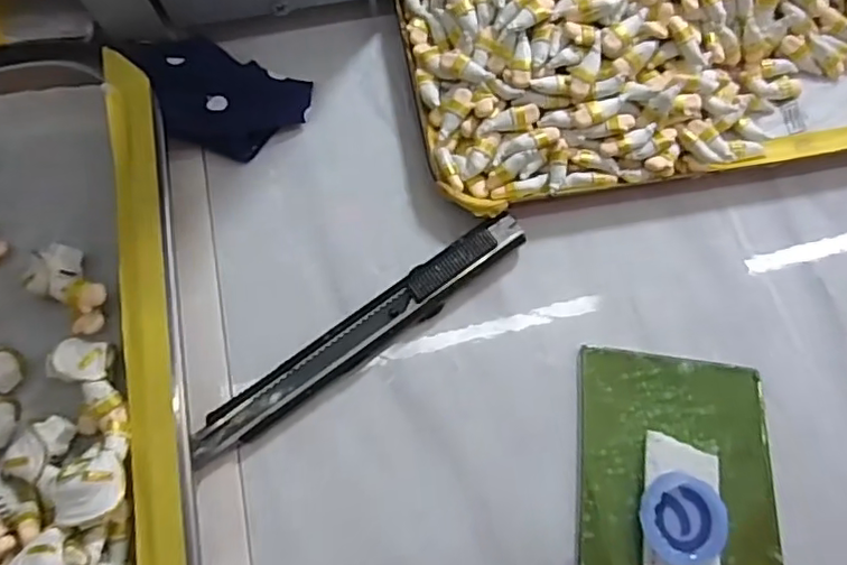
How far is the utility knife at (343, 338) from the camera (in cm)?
22.4
